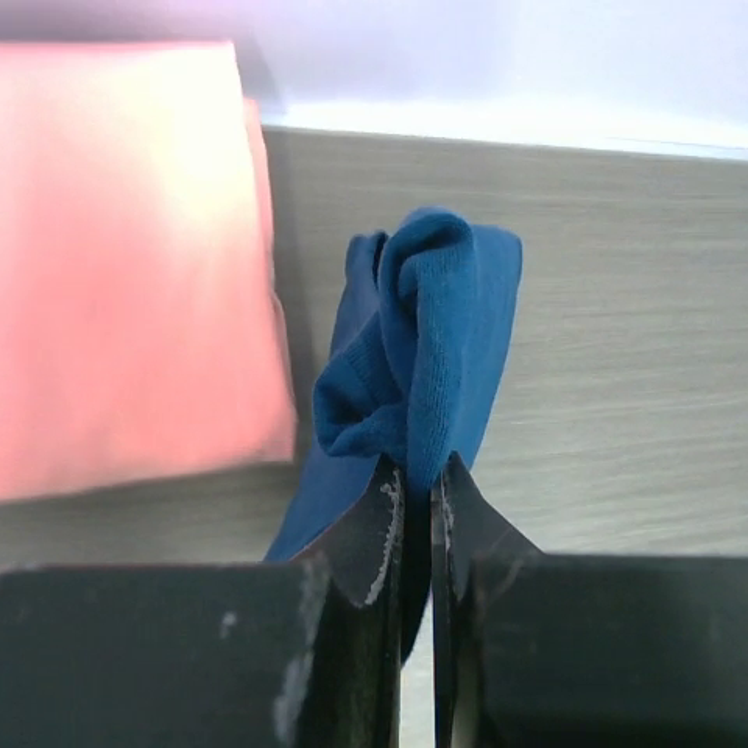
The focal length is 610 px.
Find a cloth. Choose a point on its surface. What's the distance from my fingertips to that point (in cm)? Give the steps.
Where the fingertips would meet: at (424, 452), depth: about 14.9 cm
Cloth: at (112, 338), depth: about 30.6 cm
Forward = object depth - fingertip depth = 30.6 - 14.9 = 15.7 cm
Right of the fingertips: about -16.0 cm
Down from the fingertips: about -3.8 cm
Distance = sqrt(forward^2 + right^2 + down^2) = sqrt(15.7^2 + (-16.0)^2 + (-3.8)^2) = 22.7 cm
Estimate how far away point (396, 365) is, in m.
0.132
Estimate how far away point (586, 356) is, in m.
0.466
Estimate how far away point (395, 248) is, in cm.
12.7
